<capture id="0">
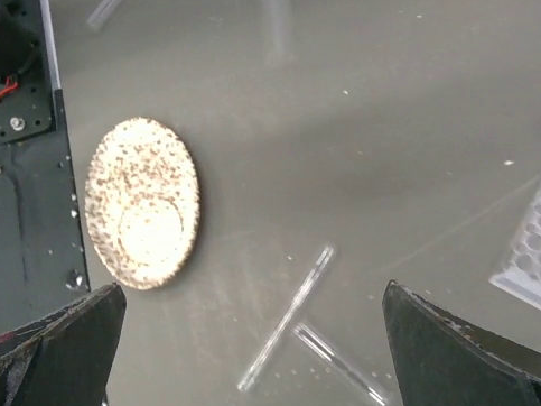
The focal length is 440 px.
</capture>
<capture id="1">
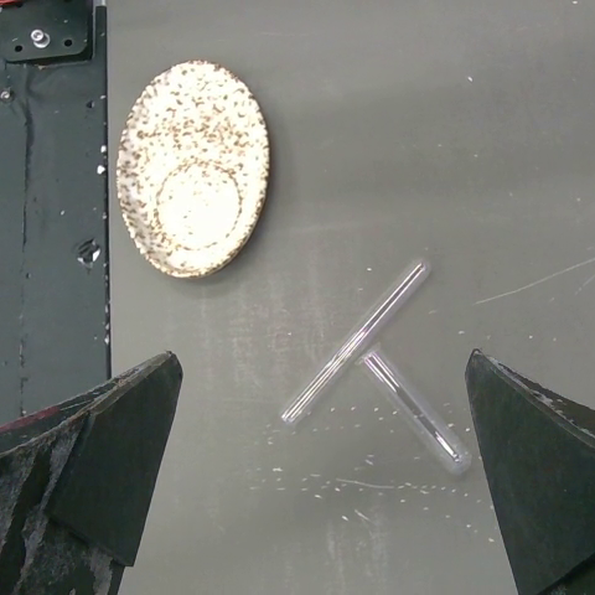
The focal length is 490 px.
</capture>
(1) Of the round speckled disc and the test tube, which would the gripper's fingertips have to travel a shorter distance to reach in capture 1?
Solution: test tube
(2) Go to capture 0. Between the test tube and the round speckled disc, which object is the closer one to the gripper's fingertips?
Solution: test tube
